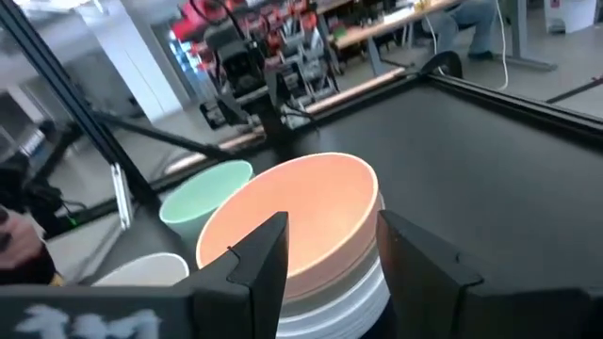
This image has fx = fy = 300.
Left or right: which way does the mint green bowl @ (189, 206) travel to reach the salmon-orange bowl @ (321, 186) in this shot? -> Right
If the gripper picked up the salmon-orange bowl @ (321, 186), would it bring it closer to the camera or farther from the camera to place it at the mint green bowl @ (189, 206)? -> Farther
